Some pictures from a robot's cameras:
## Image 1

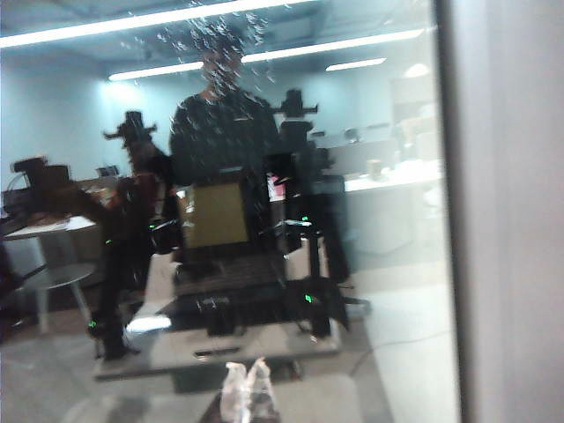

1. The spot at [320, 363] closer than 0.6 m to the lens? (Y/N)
N
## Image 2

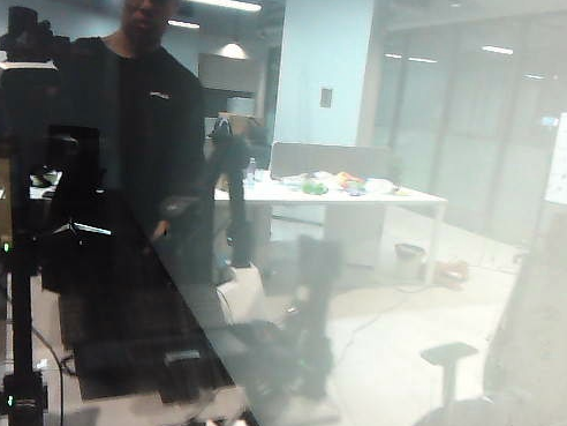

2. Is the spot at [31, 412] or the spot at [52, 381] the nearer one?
the spot at [31, 412]
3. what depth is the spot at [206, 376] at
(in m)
1.22 m
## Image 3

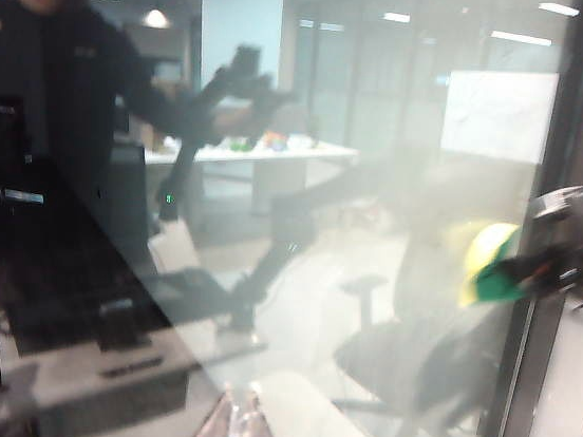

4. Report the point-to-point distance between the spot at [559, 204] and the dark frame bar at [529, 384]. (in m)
0.36 m
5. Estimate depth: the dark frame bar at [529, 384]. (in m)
0.77 m
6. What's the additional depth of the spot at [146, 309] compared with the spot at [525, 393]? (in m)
0.46 m
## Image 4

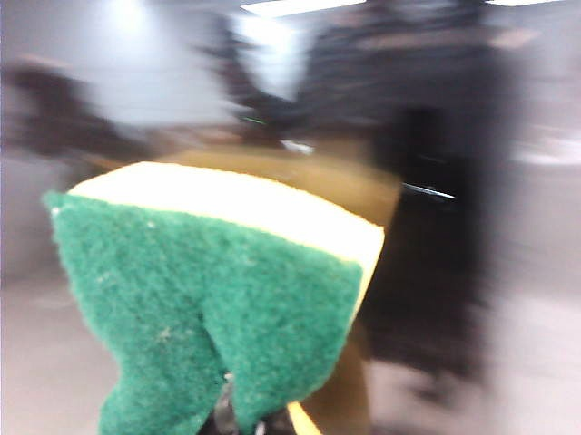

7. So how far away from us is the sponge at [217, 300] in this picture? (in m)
0.09 m
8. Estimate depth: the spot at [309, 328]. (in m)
0.09 m
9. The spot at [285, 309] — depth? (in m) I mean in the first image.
1.30 m
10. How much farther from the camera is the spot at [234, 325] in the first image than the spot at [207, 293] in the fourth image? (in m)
1.20 m
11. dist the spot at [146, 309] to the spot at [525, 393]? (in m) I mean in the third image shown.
0.89 m
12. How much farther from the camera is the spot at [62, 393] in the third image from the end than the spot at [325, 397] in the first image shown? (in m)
0.22 m
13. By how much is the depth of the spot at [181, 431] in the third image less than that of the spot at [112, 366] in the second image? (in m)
0.28 m
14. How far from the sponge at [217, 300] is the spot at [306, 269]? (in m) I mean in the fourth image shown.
0.02 m
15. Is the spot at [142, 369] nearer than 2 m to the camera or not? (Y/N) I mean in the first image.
Y
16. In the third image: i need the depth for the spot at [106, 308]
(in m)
1.13 m
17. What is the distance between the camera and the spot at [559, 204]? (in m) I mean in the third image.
0.57 m
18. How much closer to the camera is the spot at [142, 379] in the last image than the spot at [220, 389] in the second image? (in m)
1.13 m
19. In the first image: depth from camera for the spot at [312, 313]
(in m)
1.25 m
